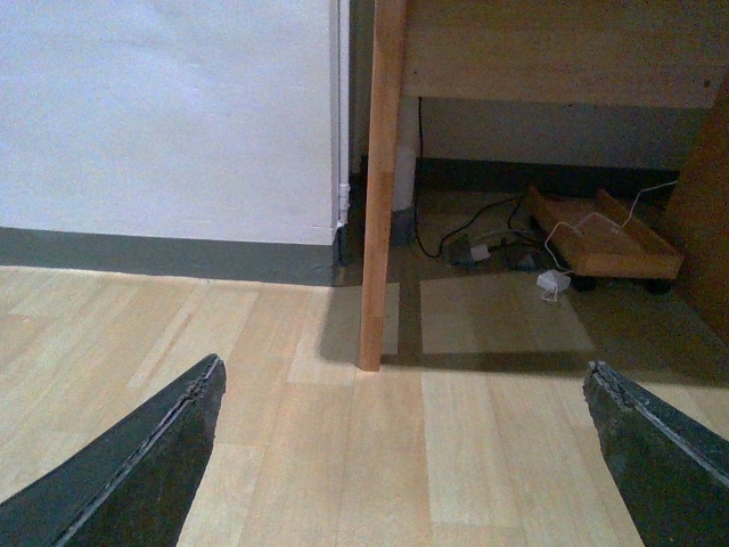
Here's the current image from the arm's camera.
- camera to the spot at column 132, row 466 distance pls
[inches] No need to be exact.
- around 3 inches
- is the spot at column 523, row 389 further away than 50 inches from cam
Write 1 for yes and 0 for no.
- 0
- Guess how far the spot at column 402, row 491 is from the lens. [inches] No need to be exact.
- around 25 inches
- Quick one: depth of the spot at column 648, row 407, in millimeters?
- around 83 millimeters
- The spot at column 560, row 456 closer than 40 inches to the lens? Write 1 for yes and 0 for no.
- 1
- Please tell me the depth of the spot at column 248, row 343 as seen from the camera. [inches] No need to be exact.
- around 36 inches
